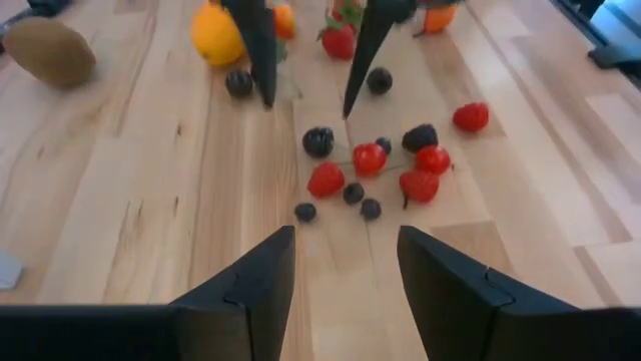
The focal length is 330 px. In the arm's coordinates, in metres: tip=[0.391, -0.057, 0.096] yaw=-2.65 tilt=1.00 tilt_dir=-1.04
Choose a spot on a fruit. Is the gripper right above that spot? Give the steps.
Fruit: at (326, 184)
Where the gripper would land: (351, 322)
Error right in the picture ≈ -0.013 m
Error up in the picture ≈ 0.088 m
Picture right, in the arm's axes = (cos(yaw), sin(yaw)) = (cos(-2.65), sin(-2.65)) = (-0.882, -0.472)
Picture up, in the arm's axes = (-sin(yaw), cos(yaw)) = (0.472, -0.882)
Move = error right × picture right + error up × picture up = -0.013 × (-0.882, -0.472) + 0.088 × (0.472, -0.882) = (0.053, -0.071) m
Target = tip + move = (0.391, -0.057) + (0.053, -0.071) = (0.444, -0.128) m
Distance to move = √(0.053² + (-0.071)²) = 0.089 m
Lined up (within 0.02 m)? 0.089 ≥ 0.02, so no
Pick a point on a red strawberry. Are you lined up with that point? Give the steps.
Red strawberry: at (419, 182)
Where the gripper would land: (351, 322)
Error right in the picture ≈ 0.052 m
Error up in the picture ≈ 0.086 m
Picture right, in the arm's axes = (cos(yaw), sin(yaw)) = (cos(-2.65), sin(-2.65)) = (-0.882, -0.472)
Picture up, in the arm's axes = (-sin(yaw), cos(yaw)) = (0.472, -0.882)
Move = error right × picture right + error up × picture up = 0.052 × (-0.882, -0.472) + 0.086 × (0.472, -0.882) = (-0.005, -0.100) m
Target = tip + move = (0.391, -0.057) + (-0.005, -0.100) = (0.386, -0.157) m
Distance to move = √((-0.005)² + (-0.100)²) = 0.100 m
Lined up (within 0.02 m)? 0.100 ≥ 0.02, so no
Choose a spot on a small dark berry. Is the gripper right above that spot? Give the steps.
Small dark berry: at (318, 135)
Where the gripper would land: (351, 322)
Error right in the picture ≈ -0.018 m
Error up in the picture ≈ 0.128 m
Picture right, in the arm's axes = (cos(yaw), sin(yaw)) = (cos(-2.65), sin(-2.65)) = (-0.882, -0.472)
Picture up, in the arm's axes = (-sin(yaw), cos(yaw)) = (0.472, -0.882)
Move = error right × picture right + error up × picture up = -0.018 × (-0.882, -0.472) + 0.128 × (0.472, -0.882) = (0.076, -0.104) m
Target = tip + move = (0.391, -0.057) + (0.076, -0.104) = (0.467, -0.161) m
Distance to move = √(0.076² + (-0.104)²) = 0.129 m
Lined up (within 0.02 m)? 0.129 ≥ 0.02, so no
